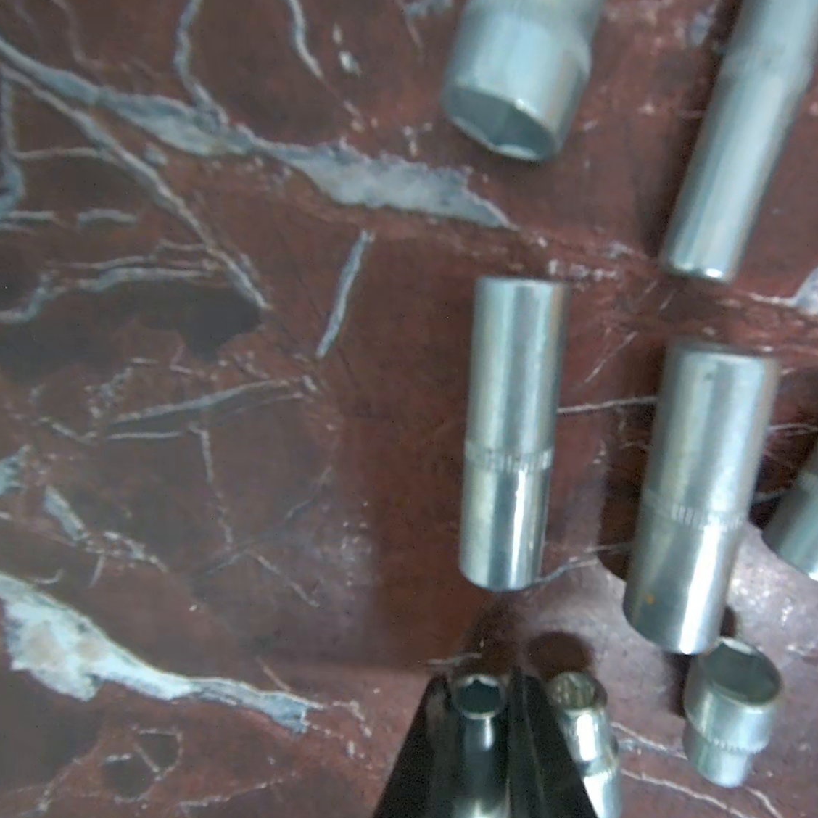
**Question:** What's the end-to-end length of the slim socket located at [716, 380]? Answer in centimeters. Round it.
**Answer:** 5

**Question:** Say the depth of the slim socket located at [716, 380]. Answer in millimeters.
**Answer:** 72

